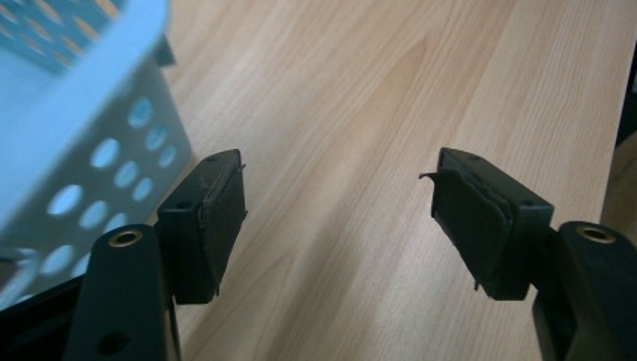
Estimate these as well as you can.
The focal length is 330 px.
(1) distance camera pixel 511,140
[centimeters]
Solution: 17.4 centimeters.
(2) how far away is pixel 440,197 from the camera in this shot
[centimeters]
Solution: 10.1 centimeters.
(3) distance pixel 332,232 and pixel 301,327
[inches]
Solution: 1.6 inches.
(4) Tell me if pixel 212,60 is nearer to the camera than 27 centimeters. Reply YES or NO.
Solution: YES.
